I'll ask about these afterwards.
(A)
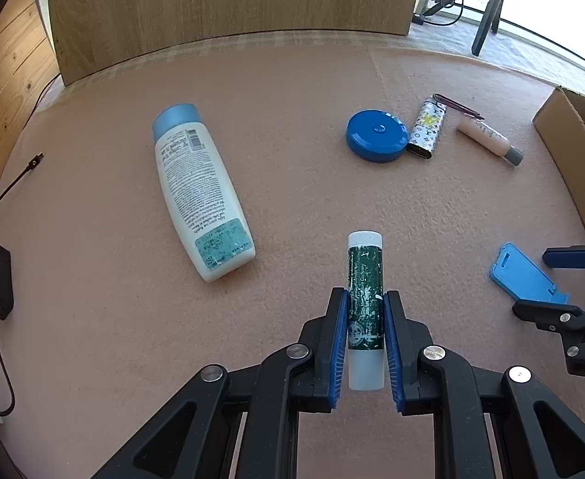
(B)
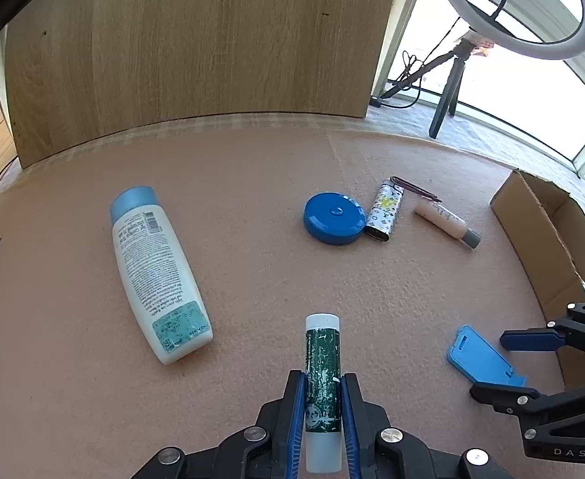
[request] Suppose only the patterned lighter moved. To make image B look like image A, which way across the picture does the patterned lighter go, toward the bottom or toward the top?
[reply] Toward the top.
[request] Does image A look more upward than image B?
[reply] No.
